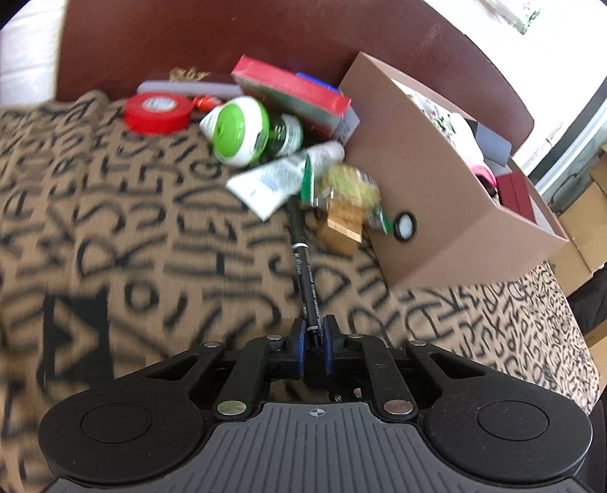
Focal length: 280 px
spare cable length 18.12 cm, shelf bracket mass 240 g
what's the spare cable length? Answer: 18.12 cm
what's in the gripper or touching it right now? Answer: a thin black pen-like stick
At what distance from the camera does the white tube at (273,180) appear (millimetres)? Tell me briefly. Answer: The range from the camera to the white tube at (273,180) is 236 millimeters.
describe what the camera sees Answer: A black gripper is over a brown letter-patterned cloth with a roll of red tape, a green and white bottle, a tube, small packages and a cardboard box near a dark headboard.
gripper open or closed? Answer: The gripper is closed around a thin object.
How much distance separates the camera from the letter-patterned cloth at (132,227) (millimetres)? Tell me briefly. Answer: The z-distance from the camera to the letter-patterned cloth at (132,227) is 157 millimeters.
